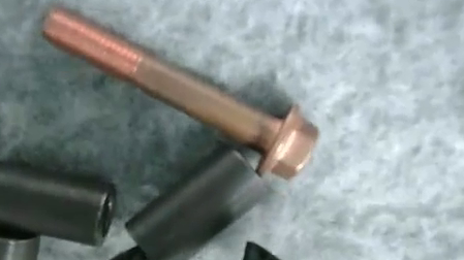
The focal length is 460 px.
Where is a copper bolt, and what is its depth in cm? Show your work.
Pixel: (173, 90)
Opposite edges: (72, 10), (307, 159)
Size in pixels = √((307 - 72)² + (159 - 10)²) = 278 px
True size ≈ 7.2 cm
Depth = focal length × true size / size in pixels = 460 × 7.2 / 278 = 11.9 cm
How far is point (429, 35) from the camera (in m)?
0.118
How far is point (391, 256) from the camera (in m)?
0.130
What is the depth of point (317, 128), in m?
0.121
